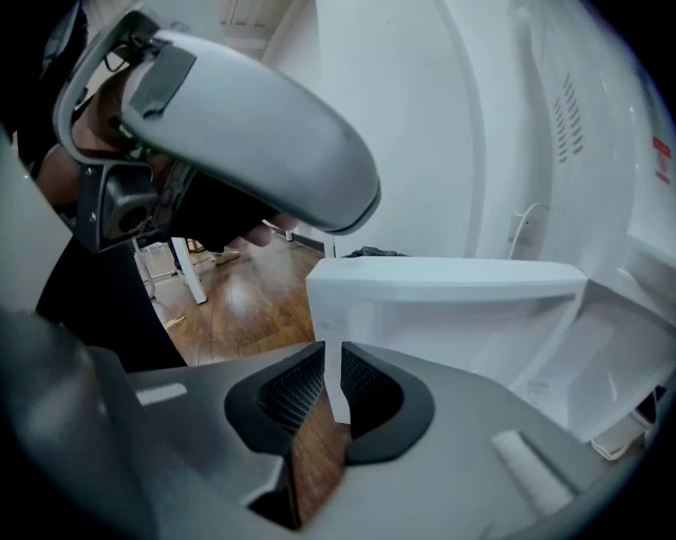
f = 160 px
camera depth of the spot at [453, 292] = 8.9 cm.
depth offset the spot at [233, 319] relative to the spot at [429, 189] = 28.5 cm.
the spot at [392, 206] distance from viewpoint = 42.0 cm.
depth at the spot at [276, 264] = 114.9 cm.
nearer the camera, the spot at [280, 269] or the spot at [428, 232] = The spot at [428, 232].
